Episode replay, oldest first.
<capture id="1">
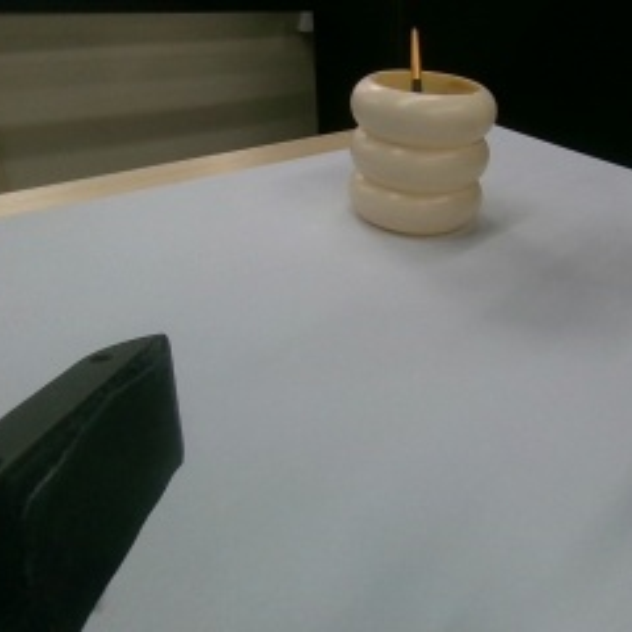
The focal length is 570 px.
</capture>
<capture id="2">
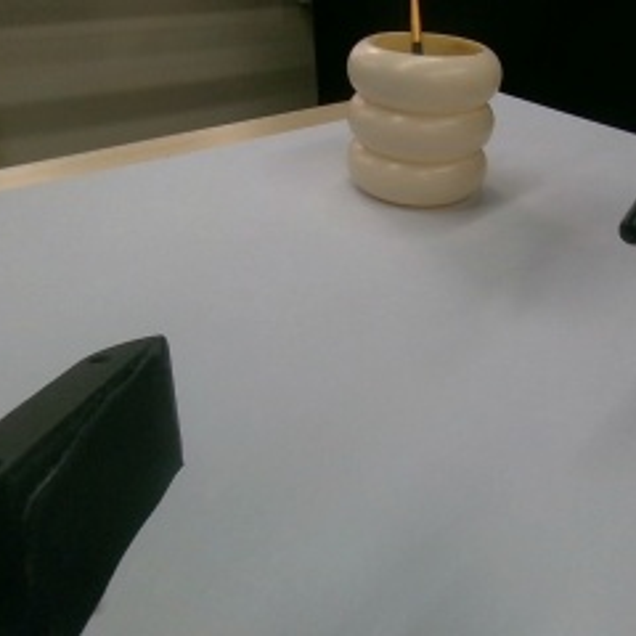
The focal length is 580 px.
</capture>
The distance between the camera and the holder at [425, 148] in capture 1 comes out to 381 millimeters.
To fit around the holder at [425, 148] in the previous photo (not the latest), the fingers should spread 97 millimeters.
